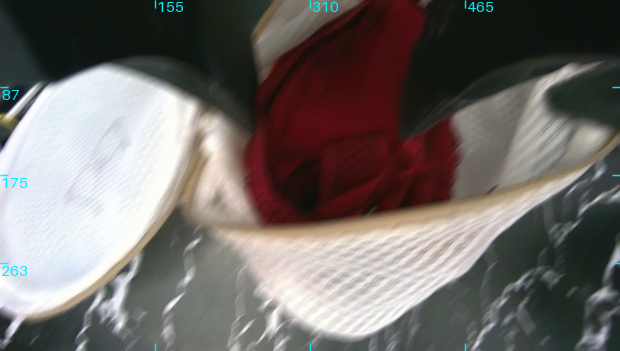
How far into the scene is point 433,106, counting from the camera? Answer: About 0.104 m
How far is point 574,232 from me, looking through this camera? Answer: About 0.241 m
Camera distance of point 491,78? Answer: About 0.079 m
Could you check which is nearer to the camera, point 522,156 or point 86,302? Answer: Point 522,156
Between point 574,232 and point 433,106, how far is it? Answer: About 0.216 m
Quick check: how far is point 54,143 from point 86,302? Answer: About 0.105 m
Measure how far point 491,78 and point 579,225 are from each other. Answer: About 0.232 m
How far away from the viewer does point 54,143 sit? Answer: About 0.219 m
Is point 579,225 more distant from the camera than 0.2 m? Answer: Yes
